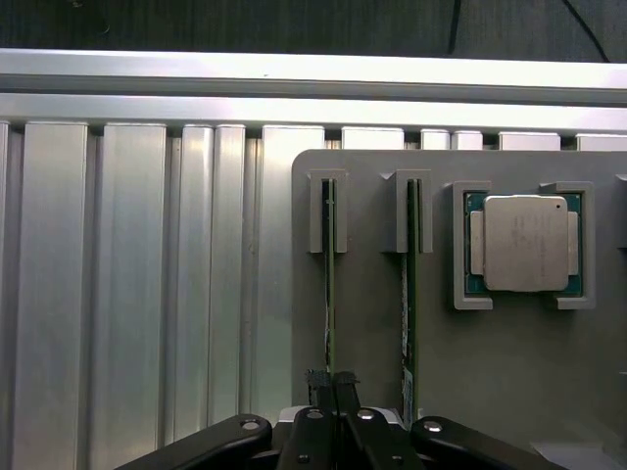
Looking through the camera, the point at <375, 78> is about 195 millimeters away.
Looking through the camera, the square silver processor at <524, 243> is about 170 millimeters away.
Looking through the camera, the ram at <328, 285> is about 162 millimeters away.
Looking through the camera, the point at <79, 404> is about 188 millimeters away.
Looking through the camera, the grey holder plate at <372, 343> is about 182 millimeters away.
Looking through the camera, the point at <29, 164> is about 191 millimeters away.
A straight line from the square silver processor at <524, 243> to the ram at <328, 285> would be 90 millimeters long.
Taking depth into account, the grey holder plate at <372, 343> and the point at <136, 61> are 182 millimeters apart.
